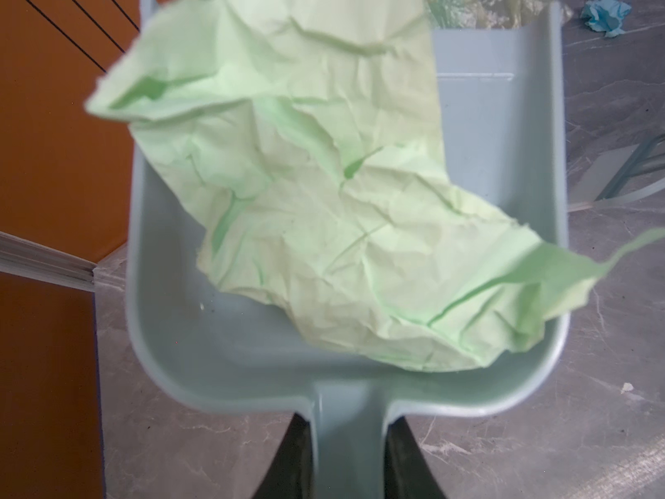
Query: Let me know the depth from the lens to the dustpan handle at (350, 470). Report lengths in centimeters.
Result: 7.3 centimeters
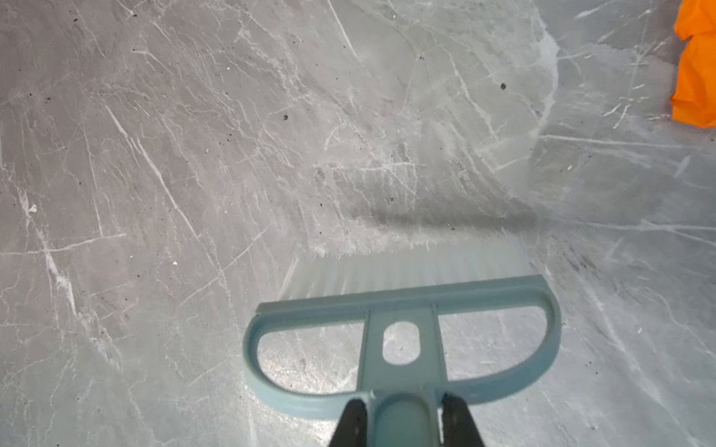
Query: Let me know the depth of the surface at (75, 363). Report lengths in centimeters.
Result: 30.6 centimeters
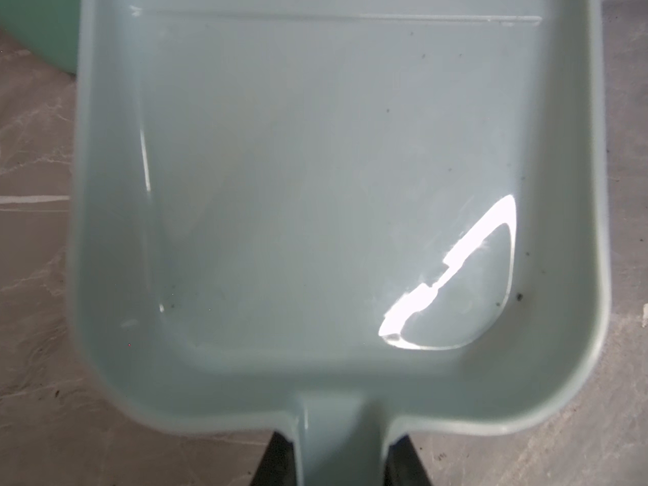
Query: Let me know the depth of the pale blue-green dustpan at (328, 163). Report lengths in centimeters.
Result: 9.6 centimeters
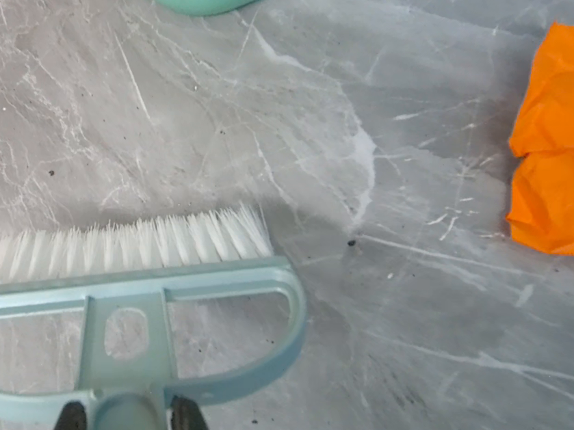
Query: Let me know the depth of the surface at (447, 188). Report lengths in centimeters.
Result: 24.6 centimeters
